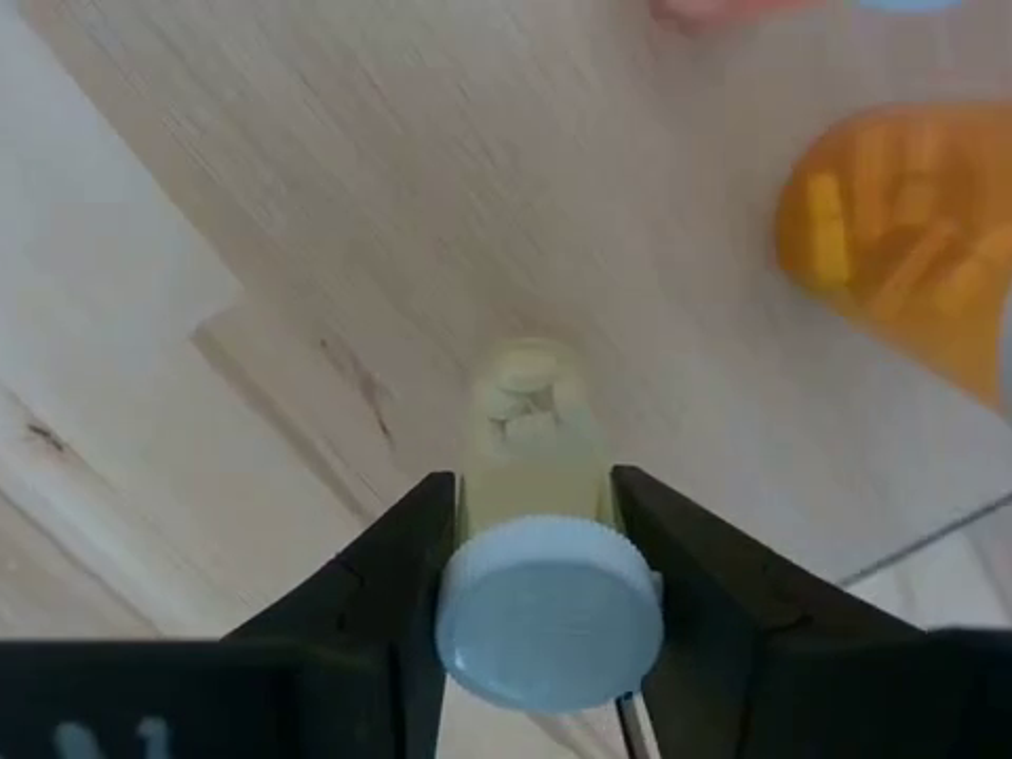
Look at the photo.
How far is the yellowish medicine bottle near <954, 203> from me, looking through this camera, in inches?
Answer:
3.8 in
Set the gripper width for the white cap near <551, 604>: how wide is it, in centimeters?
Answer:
2.4 cm
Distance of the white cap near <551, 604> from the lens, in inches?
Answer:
2.9 in
